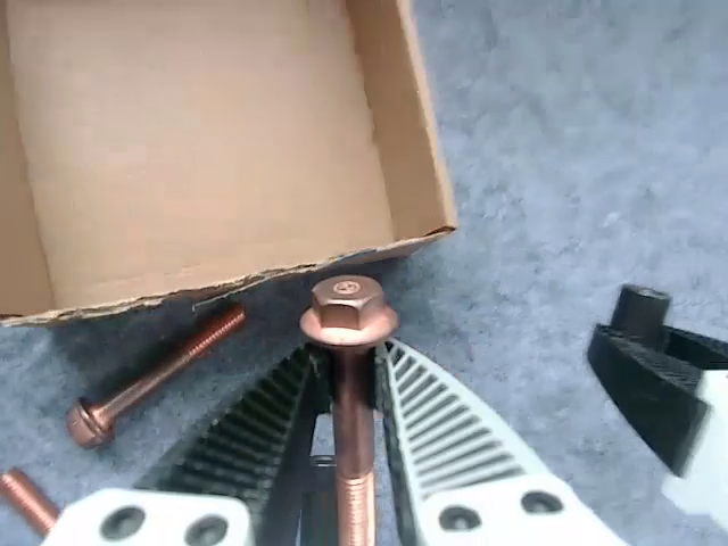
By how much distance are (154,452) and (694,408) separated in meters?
0.183

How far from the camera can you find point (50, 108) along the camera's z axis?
0.202 m

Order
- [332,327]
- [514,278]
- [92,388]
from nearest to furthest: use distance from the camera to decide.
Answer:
1. [332,327]
2. [92,388]
3. [514,278]

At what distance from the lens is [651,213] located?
10.85 inches

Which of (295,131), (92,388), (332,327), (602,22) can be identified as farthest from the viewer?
(602,22)

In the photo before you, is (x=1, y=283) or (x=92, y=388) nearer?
(x=1, y=283)

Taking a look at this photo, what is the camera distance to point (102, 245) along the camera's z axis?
0.201 meters

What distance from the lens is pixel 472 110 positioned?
0.833 ft

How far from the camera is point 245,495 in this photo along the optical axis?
8.1cm

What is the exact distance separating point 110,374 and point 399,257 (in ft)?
0.421

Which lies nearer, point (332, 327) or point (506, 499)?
point (506, 499)

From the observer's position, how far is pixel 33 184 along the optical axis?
7.77 inches

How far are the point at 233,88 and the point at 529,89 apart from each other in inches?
5.82

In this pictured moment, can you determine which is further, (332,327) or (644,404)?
(644,404)

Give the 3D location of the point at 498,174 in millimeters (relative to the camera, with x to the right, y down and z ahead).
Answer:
(67, -48, 254)

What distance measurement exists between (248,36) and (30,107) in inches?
3.64

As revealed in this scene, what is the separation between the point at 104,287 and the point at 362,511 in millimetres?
131

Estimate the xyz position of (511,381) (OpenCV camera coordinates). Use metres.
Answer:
(0.070, 0.052, 0.242)

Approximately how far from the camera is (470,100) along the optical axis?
0.834ft

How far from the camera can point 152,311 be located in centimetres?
20.5

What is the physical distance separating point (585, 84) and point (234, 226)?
198 millimetres

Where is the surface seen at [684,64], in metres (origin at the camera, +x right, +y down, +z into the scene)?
(0.184, -0.119, 0.294)

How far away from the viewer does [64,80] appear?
0.205 meters
